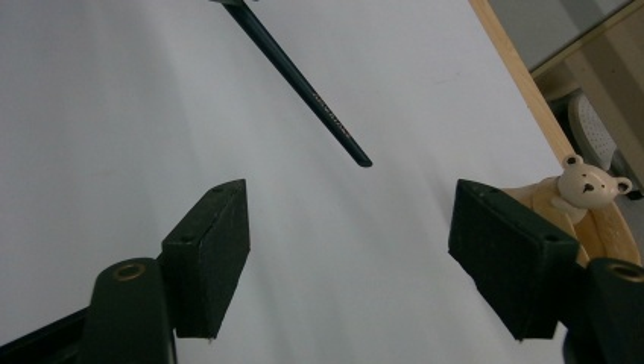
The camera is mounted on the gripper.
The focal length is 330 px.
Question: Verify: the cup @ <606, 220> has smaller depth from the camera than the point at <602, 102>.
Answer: Yes

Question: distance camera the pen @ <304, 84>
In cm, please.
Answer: About 14 cm

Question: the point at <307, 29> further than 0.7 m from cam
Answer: No

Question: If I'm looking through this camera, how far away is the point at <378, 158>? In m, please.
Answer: About 0.26 m

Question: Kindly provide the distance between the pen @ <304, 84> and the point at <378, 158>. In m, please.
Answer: About 0.14 m

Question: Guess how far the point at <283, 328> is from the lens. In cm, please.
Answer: About 18 cm

